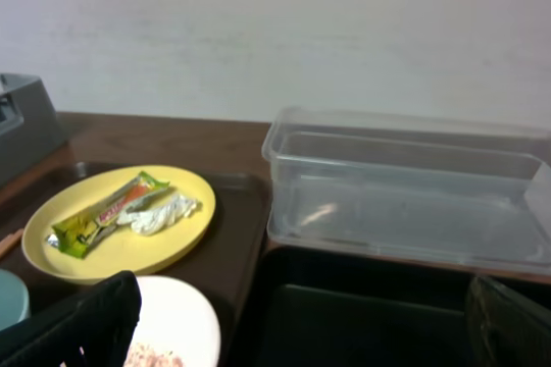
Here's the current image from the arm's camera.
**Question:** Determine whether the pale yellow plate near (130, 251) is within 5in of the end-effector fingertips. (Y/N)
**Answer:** N

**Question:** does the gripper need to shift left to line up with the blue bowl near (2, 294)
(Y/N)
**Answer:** Y

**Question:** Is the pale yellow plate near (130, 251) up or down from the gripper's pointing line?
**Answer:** down

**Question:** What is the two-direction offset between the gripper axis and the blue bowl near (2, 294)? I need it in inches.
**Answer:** 8.5in to the left and 4.1in down

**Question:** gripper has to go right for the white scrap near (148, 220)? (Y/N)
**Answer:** N

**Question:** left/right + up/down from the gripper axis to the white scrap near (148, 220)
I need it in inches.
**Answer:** 6.3in to the left and 4.4in down

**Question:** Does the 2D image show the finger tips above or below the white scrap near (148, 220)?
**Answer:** below

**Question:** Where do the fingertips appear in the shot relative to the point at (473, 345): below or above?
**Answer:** above

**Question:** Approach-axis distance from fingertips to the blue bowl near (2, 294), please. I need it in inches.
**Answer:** 4.4in

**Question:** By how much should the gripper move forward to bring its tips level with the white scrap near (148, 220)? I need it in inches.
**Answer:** 9.0in

